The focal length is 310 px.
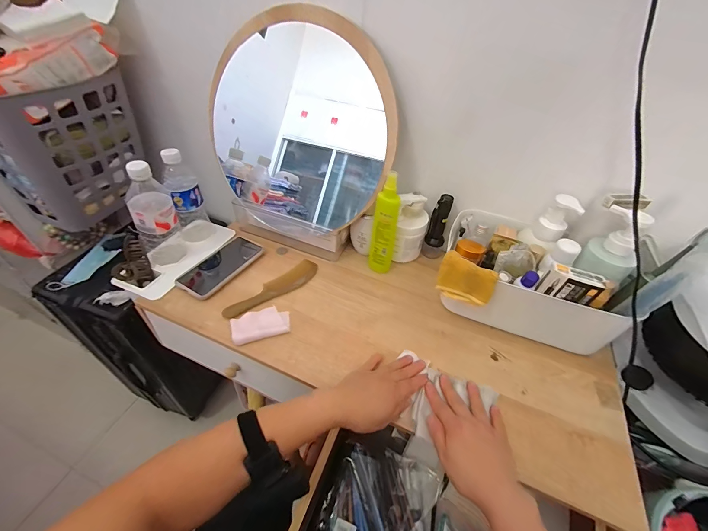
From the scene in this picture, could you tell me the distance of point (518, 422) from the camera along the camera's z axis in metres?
0.439

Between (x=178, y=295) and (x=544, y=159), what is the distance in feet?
2.276

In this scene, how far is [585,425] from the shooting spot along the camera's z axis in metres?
0.443

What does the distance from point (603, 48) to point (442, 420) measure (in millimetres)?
553

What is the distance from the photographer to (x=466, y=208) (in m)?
0.625

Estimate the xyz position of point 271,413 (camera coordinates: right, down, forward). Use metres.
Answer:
(-0.096, 0.173, 0.360)

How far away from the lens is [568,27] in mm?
430

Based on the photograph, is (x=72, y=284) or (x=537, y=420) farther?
(x=72, y=284)

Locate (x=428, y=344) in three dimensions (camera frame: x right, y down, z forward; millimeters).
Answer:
(129, 137, 533)

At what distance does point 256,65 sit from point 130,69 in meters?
0.282

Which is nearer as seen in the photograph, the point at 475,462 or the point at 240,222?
the point at 475,462

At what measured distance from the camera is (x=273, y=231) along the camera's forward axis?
2.344ft

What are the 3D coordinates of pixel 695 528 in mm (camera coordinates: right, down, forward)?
(436, 337, 395)

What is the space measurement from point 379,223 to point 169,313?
1.327 ft

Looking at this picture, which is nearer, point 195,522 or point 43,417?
point 195,522

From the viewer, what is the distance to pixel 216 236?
27.42 inches

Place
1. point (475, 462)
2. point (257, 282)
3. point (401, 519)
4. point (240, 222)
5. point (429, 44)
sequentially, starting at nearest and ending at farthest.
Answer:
point (475, 462) → point (401, 519) → point (429, 44) → point (257, 282) → point (240, 222)

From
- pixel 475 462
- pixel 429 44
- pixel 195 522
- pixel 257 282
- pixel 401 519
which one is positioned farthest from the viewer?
pixel 257 282

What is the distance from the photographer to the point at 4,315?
1.271 m

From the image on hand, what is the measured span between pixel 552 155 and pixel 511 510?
0.514 metres

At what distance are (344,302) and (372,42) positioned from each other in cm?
44.7

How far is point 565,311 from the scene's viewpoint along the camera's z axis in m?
0.460

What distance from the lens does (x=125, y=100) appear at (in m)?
0.696
